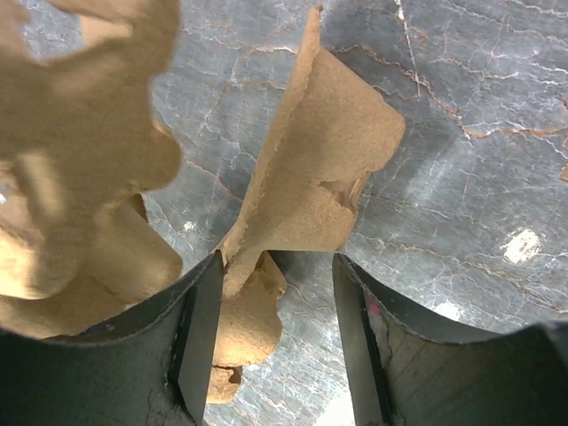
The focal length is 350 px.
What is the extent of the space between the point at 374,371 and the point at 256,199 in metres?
0.081

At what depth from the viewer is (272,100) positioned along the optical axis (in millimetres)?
203

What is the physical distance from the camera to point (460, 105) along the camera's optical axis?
157 millimetres

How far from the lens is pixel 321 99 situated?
0.131 m

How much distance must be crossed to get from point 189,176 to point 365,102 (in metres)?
0.149

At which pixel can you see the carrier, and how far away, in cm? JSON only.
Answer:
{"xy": [319, 160], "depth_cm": 14.3}

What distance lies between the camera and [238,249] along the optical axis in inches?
5.98

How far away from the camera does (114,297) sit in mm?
132

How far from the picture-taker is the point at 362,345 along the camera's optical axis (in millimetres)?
99

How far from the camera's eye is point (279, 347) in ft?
0.770

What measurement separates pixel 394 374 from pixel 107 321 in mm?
65

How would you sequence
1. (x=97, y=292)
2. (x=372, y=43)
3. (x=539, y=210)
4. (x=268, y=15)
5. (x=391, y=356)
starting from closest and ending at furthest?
1. (x=391, y=356)
2. (x=97, y=292)
3. (x=539, y=210)
4. (x=372, y=43)
5. (x=268, y=15)

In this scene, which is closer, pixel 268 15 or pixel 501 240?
pixel 501 240

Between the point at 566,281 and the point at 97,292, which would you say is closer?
the point at 97,292

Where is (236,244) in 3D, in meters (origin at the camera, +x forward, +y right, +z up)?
(0.151, -0.020, -0.013)

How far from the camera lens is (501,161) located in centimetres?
15.4

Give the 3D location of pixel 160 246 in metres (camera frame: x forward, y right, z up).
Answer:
(0.142, -0.050, -0.013)

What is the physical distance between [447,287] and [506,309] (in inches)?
1.06
